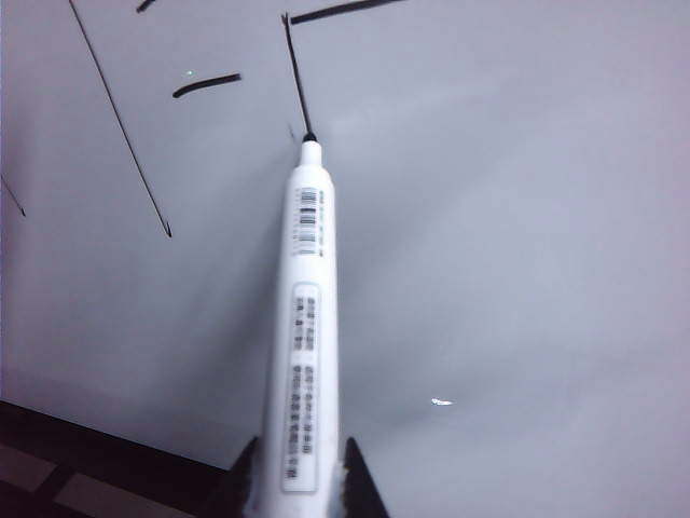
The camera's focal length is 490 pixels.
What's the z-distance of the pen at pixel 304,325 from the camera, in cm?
10.4 cm

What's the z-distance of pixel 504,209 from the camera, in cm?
15.4 cm

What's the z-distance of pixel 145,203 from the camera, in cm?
21.5 cm

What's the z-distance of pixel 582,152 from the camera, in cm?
13.5 cm

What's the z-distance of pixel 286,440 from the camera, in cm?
8.8 cm

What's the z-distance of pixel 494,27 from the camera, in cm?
12.4 cm

